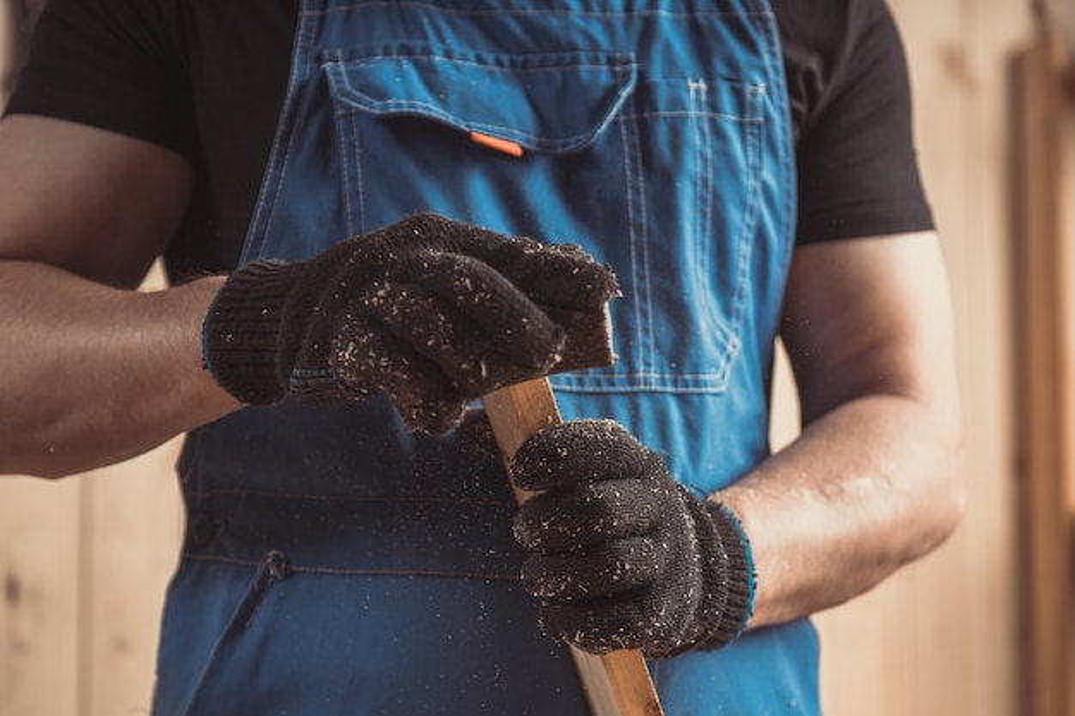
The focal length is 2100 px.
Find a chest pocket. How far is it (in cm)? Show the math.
Location: (572, 181)
Opposite edges: (321, 57), (747, 270)
Size in pixels = sqrt((747 - 321)^2 + (270 - 57)^2) = 476 px
True size ≈ 26.1 cm
Distance = focal length * true size / size in pixels = 2100 * 26.1 / 476 = 115.1 cm
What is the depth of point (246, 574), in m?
1.127
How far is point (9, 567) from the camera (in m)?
1.385
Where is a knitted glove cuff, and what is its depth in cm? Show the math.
Location: (732, 577)
Opposite edges: (730, 510), (732, 641)
Size in pixels = sqrt((732 - 730)^2 + (641 - 510)^2) = 131 px
True size ≈ 6.7 cm
Distance = focal length * true size / size in pixels = 2100 * 6.7 / 131 = 107.4 cm
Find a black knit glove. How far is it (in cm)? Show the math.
Location: (404, 318)
Opposite edges: (205, 345), (613, 291)
Size in pixels = sqrt((613 - 205)^2 + (345 - 291)^2) = 412 px
True size ≈ 18.2 cm
Distance = focal length * true size / size in pixels = 2100 * 18.2 / 412 = 92.8 cm
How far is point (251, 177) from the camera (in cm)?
114.5
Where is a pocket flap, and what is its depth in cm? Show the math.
Location: (491, 91)
Opposite edges: (330, 78), (622, 102)
Size in pixels = sqrt((622 - 330)^2 + (102 - 78)^2) = 293 px
True size ≈ 16.0 cm
Distance = focal length * true size / size in pixels = 2100 * 16.0 / 293 = 114.7 cm
